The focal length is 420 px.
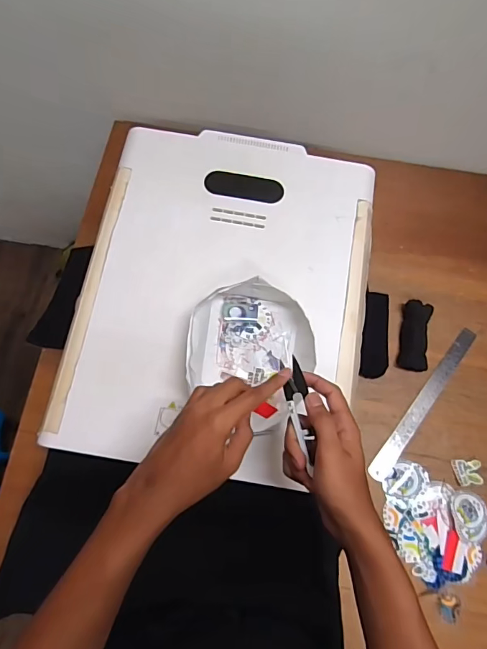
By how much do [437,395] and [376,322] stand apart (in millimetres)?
162

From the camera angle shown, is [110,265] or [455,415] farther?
[455,415]

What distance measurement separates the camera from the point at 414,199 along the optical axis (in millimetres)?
865

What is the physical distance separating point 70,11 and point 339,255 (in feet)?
6.059

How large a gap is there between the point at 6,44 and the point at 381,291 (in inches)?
72.72

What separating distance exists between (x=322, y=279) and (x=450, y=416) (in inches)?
13.67

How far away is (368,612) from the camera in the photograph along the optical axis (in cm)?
37.4

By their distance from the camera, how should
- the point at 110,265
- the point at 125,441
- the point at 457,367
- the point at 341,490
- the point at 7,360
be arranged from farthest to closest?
1. the point at 7,360
2. the point at 457,367
3. the point at 110,265
4. the point at 125,441
5. the point at 341,490

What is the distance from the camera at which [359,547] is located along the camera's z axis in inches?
14.77

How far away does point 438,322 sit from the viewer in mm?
788

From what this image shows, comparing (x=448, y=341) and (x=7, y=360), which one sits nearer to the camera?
(x=448, y=341)

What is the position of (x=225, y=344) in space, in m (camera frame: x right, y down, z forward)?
(-0.025, 0.027, 0.576)

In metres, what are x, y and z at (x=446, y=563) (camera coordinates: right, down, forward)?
(0.316, 0.373, 0.659)

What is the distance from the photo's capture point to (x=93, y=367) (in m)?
0.572

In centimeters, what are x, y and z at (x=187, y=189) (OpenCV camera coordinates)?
(-8.7, -20.7, 65.0)

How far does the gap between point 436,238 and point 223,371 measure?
1.820ft

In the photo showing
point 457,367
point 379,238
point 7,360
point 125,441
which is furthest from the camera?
point 7,360

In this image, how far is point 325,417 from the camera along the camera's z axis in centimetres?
40.1

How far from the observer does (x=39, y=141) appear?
1.801 m

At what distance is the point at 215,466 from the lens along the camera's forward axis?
0.391 meters

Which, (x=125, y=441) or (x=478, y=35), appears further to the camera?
(x=478, y=35)

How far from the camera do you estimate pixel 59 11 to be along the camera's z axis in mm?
1732

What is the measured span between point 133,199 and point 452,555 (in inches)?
29.15
